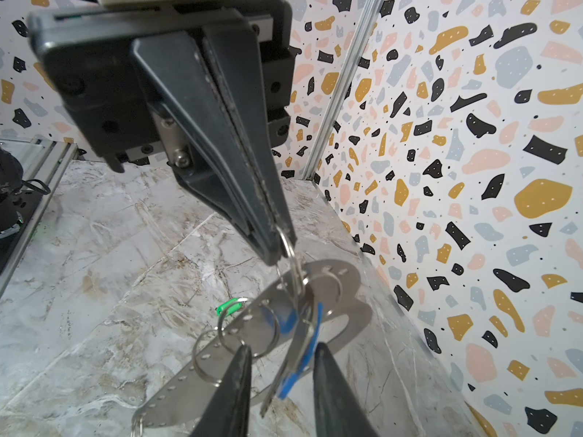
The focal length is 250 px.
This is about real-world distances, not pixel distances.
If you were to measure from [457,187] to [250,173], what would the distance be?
0.56m

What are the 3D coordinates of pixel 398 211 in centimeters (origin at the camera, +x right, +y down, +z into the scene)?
(26.9, -1.6, 63.0)

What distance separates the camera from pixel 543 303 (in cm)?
40.3

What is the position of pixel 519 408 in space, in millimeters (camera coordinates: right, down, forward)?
(378, 296, 425)

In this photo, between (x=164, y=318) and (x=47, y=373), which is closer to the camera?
(x=47, y=373)

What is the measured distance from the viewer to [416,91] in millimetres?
588

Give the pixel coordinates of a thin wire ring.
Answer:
(289, 248)

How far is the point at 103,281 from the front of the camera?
40.5cm

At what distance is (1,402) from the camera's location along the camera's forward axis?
0.883 feet

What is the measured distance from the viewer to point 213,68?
0.290ft

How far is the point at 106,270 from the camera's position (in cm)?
42.0

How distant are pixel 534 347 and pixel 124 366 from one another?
62.6cm

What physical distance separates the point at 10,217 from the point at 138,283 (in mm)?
228

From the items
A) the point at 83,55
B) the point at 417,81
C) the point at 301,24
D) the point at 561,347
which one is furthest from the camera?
the point at 301,24

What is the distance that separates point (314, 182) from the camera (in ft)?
3.04

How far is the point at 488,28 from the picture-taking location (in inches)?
18.36

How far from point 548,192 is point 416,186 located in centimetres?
22.0

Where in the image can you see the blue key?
(298, 365)

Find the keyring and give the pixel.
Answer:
(349, 279)

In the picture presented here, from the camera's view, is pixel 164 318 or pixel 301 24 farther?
pixel 301 24
